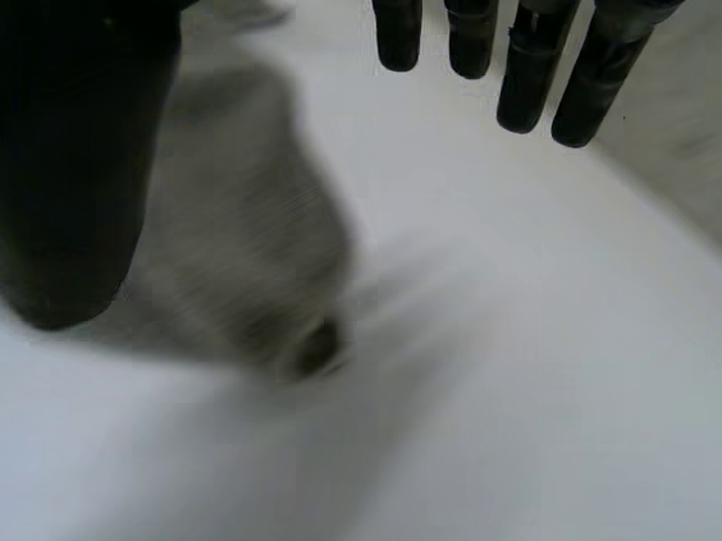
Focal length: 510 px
At what distance from the camera does the towel seen at (x=224, y=223) appear?
Answer: 27.4 centimetres.
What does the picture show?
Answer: Black robotic fingers hang over a smooth white surface with a blurry grey-brown piece of cloth on it.
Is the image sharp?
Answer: No, most of it is blurry.
